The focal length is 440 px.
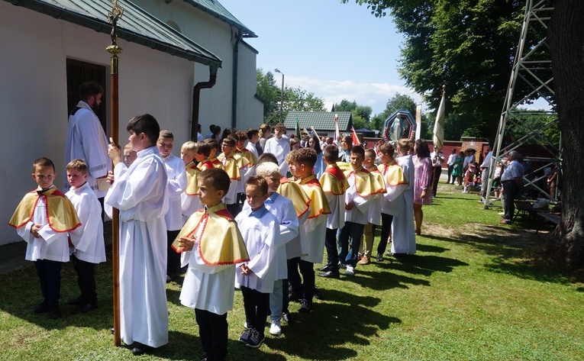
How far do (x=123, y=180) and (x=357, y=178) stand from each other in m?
3.69

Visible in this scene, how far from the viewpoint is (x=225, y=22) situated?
17.1 meters

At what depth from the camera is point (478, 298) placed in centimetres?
602

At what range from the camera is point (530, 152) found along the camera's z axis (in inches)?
842

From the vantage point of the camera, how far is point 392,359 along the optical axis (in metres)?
4.14

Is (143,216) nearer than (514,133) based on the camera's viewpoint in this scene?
Yes

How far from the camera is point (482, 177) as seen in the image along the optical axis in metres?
19.7

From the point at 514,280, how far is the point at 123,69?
7.53 m

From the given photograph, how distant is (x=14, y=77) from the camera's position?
589 cm

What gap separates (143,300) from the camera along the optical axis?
151 inches

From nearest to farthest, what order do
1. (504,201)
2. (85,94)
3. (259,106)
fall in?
1. (85,94)
2. (504,201)
3. (259,106)

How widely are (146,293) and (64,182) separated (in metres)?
2.82

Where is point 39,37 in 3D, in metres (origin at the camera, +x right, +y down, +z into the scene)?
(-3.57, -2.02, 6.27)

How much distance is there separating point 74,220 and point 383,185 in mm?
4231

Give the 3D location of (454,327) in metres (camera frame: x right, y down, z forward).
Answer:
(1.83, 1.65, 5.00)

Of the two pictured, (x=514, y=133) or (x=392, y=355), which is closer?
(x=392, y=355)

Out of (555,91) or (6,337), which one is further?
(555,91)

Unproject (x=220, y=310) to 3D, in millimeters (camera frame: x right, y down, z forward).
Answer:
(-557, 1007, 3443)

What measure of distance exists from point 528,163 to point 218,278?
14838 mm

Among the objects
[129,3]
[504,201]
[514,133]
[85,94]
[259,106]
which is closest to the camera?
[85,94]

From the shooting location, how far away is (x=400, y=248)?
25.7ft

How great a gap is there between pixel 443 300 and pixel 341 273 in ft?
4.99

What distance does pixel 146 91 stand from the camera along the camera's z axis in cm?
873
